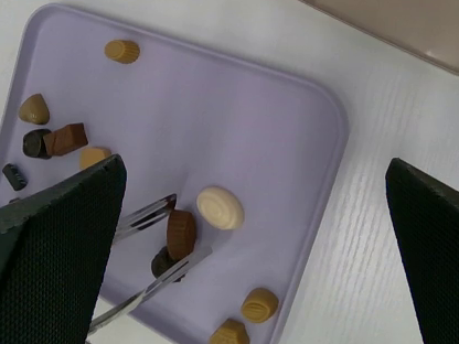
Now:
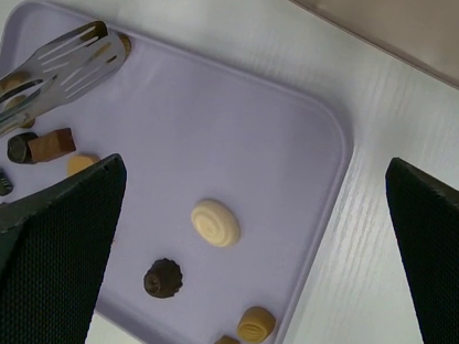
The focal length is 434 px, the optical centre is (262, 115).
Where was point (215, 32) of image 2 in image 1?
[221, 27]
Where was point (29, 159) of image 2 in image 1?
[43, 153]
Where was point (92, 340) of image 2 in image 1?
[99, 329]
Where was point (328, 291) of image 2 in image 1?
[329, 269]
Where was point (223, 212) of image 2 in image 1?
[228, 194]
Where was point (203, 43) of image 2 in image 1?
[210, 38]
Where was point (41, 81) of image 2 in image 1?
moved
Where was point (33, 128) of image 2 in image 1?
[48, 124]
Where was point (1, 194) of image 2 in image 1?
[16, 189]
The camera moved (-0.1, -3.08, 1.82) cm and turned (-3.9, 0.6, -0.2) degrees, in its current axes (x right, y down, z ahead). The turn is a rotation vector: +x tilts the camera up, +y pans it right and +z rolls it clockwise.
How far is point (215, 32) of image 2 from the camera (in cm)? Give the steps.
In image 1: (221, 27)
Lens distortion: small
Corrected for the turn = (221, 27) rotated by (3.9, -0.6, 0.2) degrees = (216, -5)
Parallax in y = -5 - 32 = -37 px
Pixels from centre = -5 - 115 = -120 px
Depth = (focal length * move down - pixels from centre * move ahead) / parallax = (434 * (-3.08) - (-120) * 1.82) / (-37) = (-1336.72 - (-218.4)) / (-37) = -1118.32 / (-37) = 30.2 cm
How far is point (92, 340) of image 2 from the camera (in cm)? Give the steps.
In image 1: (99, 329)
Lens distortion: small
Corrected for the turn = (99, 329) rotated by (3.9, -0.6, 0.2) degrees = (98, 294)
Parallax in y = 294 - 340 = -46 px
Pixels from centre = 294 - 115 = 179 px
Depth = (focal length * move down - pixels from centre * move ahead) / parallax = (434 * (-3.08) - 179 * 1.82) / (-46) = (-1336.72 - 325.78) / (-46) = -1662.5 / (-46) = 36.1 cm
